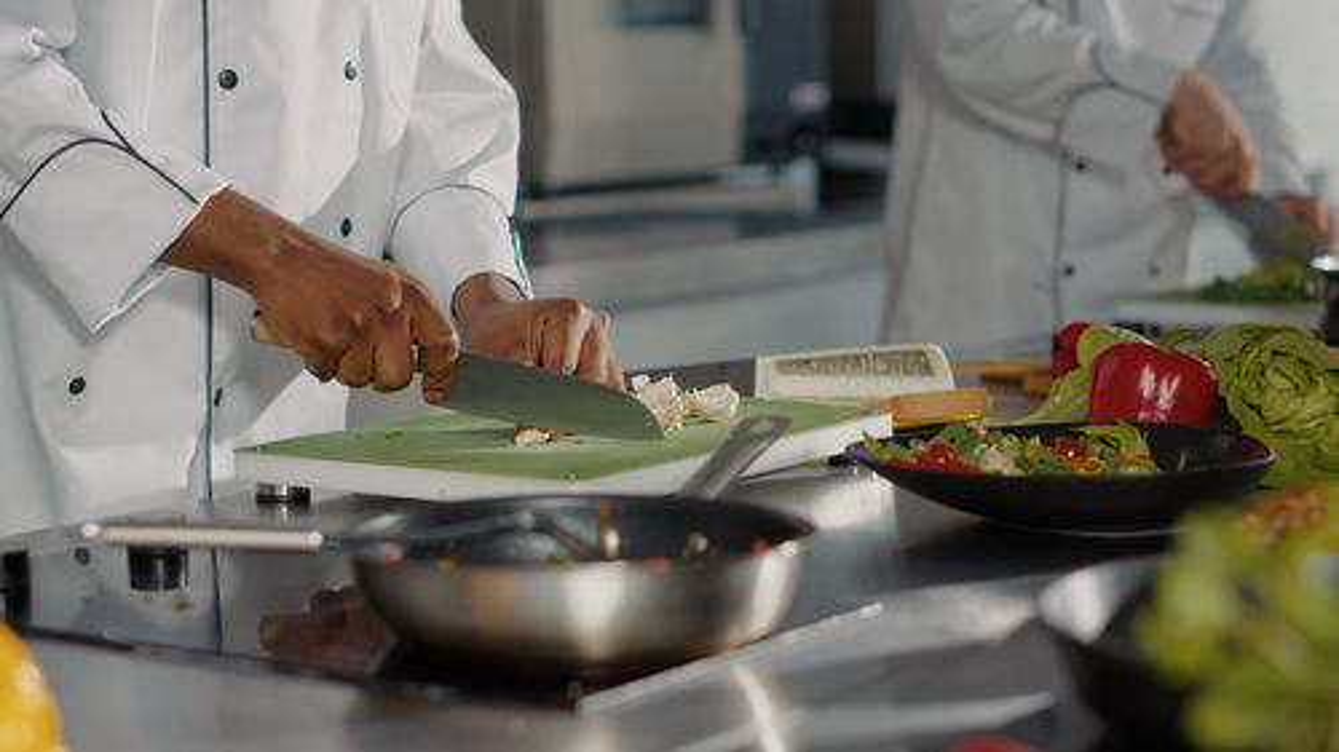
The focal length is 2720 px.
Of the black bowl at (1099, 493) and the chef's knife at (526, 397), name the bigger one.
the chef's knife
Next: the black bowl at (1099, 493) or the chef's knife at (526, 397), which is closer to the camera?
the black bowl
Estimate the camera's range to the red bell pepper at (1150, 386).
around 1.93m
